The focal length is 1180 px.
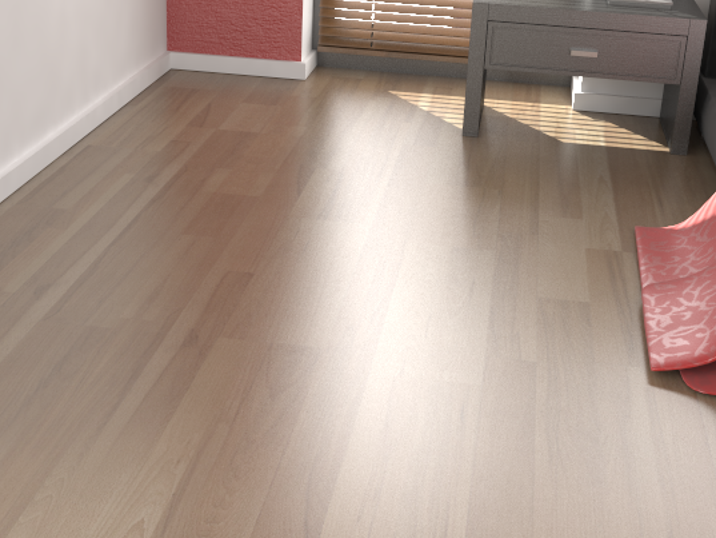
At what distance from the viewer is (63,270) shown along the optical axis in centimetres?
264

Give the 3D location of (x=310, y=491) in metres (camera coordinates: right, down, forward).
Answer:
(-0.08, 0.35, 1.89)

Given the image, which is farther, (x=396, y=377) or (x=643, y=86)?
(x=643, y=86)

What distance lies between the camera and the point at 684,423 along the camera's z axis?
213cm

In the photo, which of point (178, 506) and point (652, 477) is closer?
point (178, 506)

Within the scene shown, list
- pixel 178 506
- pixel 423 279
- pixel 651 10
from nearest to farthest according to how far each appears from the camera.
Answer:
pixel 178 506 → pixel 423 279 → pixel 651 10

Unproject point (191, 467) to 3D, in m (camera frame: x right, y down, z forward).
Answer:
(-0.27, 0.32, 1.94)

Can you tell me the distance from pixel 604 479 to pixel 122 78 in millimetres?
2443

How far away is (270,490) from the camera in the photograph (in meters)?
1.89

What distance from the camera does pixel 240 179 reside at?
10.6 ft

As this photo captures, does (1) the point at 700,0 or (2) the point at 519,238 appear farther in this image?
(1) the point at 700,0

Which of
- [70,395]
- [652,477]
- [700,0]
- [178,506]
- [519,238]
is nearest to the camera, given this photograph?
[178,506]

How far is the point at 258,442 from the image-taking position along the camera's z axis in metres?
2.02

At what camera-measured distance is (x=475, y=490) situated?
191cm

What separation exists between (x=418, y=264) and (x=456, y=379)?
1.80 feet

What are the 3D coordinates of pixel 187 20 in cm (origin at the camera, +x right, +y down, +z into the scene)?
(-62, -90, 427)

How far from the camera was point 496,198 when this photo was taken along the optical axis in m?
3.20

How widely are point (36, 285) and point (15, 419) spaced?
1.84ft

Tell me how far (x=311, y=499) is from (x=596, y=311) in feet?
3.10

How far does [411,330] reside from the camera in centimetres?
243

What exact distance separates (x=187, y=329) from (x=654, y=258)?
1136 mm

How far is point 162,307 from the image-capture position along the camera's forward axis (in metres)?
2.48

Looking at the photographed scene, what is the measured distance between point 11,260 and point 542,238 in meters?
1.27
